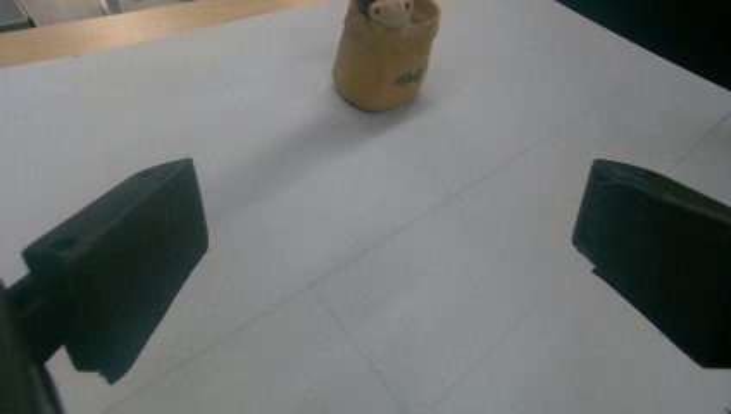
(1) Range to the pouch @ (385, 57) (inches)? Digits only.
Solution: 11.4
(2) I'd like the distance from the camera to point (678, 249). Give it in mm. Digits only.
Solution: 66
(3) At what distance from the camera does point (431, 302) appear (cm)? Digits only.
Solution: 23.1
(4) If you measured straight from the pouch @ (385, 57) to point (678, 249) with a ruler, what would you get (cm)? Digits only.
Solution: 26.0
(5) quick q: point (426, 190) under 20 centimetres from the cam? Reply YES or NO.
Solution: NO.
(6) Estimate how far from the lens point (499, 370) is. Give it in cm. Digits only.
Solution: 21.1
